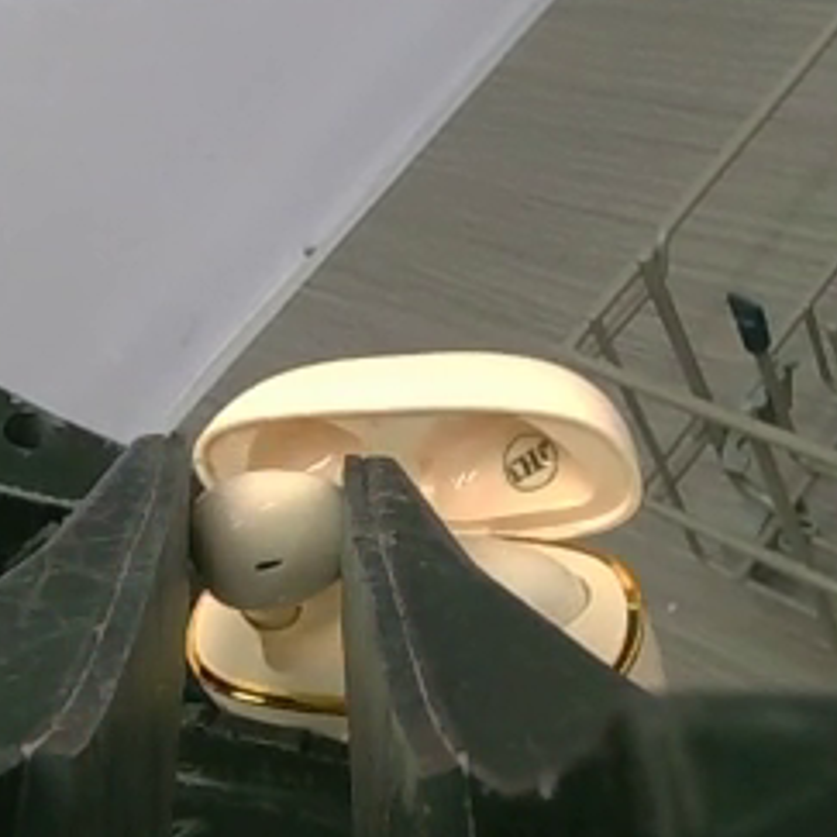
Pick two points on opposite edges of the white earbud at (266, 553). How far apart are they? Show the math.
Physical span ~ 1.6 cm
Edges: (266, 473), (266, 621)
Span in pixels = 621 - 473 = 148 px
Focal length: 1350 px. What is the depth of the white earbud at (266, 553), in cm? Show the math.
Distance from the camera = focal length * physical span / span in pixels = 1350 * 1.6 / 148 = 14.6 cm
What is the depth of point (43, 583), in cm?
10.4
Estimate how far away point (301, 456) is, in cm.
16.0
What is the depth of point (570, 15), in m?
0.787
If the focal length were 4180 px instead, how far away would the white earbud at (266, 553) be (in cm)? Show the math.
Distance from the camera = focal length * physical span / span in pixels = 4180 * 1.6 / 148 = 45.2 cm
